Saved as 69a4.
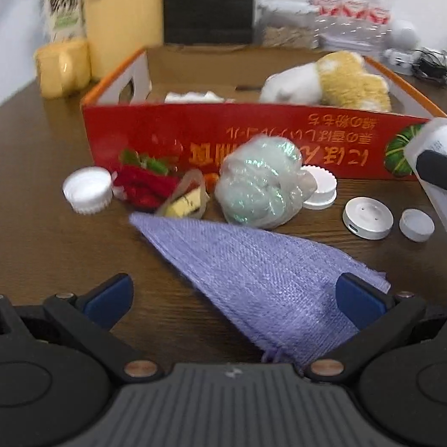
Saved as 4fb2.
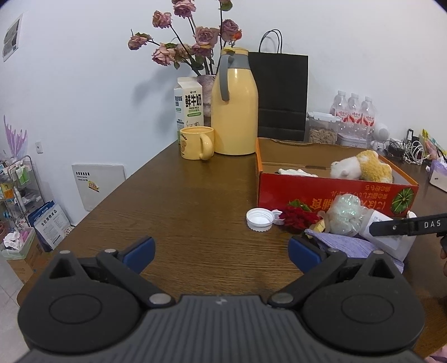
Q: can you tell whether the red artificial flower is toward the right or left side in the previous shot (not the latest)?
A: Left
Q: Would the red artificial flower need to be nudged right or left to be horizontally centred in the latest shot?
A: Left
